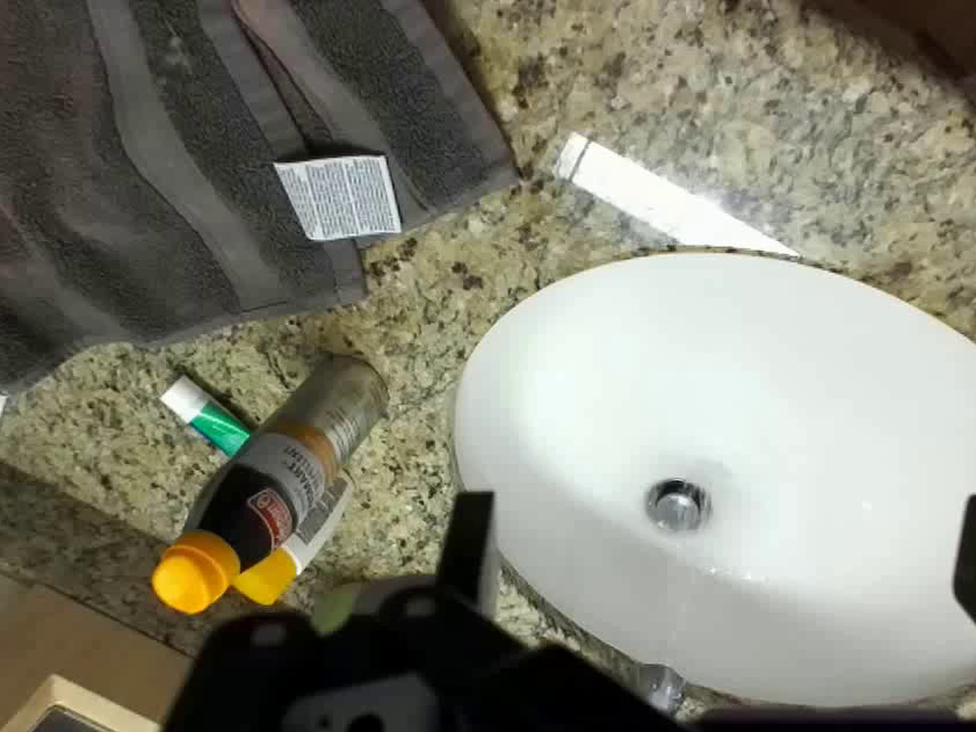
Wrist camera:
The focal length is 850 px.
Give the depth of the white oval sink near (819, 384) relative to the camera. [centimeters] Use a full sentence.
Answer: The depth of the white oval sink near (819, 384) is 50.4 cm.
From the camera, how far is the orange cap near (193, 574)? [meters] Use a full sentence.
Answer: The z-distance from the camera to the orange cap near (193, 574) is 0.403 m.
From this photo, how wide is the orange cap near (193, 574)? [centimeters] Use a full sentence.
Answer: The width across the orange cap near (193, 574) works out to 3.4 cm.
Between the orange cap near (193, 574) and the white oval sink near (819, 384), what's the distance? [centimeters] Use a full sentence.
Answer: A straight line from the orange cap near (193, 574) to the white oval sink near (819, 384) would be 35.4 cm long.
